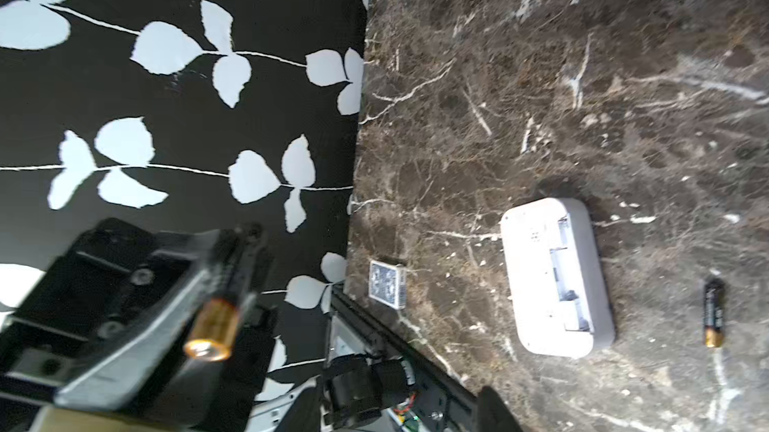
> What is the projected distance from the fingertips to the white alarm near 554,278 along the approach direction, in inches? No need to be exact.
8 inches
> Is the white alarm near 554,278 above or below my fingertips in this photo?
above
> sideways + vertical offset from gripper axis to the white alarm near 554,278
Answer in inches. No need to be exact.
6 inches to the right, 5 inches down
